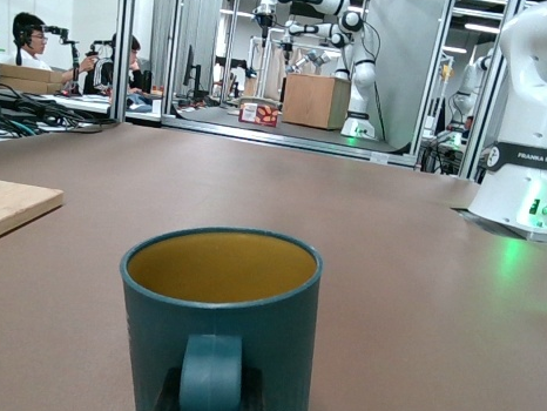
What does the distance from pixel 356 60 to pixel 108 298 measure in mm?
2549

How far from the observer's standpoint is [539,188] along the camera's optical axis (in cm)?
80.1

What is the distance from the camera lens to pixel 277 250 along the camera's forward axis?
199 millimetres

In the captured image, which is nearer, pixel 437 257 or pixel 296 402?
pixel 296 402

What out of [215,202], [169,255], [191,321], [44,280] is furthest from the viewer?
[215,202]

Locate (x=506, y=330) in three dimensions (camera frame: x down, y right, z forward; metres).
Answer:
(0.109, 0.203, 0.406)

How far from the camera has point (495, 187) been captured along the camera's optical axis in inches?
33.32

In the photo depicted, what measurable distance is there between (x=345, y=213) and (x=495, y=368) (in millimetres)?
428

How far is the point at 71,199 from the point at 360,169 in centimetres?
92.2

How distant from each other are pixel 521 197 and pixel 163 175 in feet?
2.044

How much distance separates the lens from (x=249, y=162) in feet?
3.633

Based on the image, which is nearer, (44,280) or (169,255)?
(169,255)

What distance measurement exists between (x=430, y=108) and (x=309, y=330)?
2165 millimetres

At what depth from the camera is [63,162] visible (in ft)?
2.504

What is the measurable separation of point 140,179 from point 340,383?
55.0 cm

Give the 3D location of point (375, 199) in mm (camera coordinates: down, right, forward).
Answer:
(-12, 200, 923)

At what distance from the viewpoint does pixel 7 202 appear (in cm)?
45.8

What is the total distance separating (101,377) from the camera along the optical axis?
0.796ft

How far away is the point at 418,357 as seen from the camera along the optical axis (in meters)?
0.331

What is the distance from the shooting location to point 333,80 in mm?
2891

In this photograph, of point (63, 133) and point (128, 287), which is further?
point (63, 133)

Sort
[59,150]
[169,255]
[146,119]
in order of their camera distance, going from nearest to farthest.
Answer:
[169,255]
[59,150]
[146,119]

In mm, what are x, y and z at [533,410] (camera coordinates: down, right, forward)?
(128, 162, 290)
